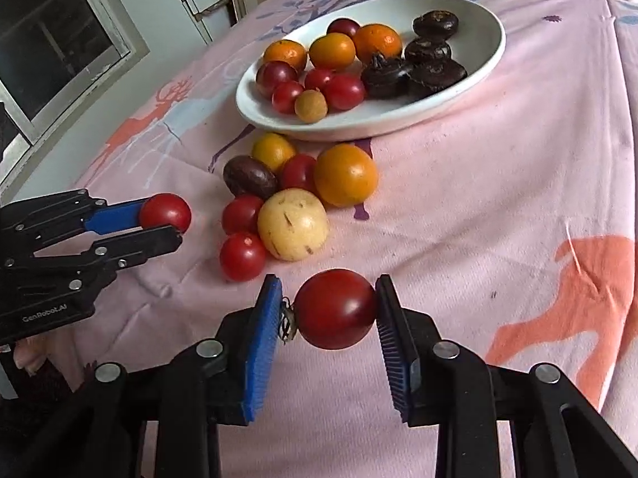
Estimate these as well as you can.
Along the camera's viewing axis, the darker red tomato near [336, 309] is 11.1 cm out.
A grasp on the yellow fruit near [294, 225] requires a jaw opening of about 4.0 cm.
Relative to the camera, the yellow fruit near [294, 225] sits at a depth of 18.7 cm.
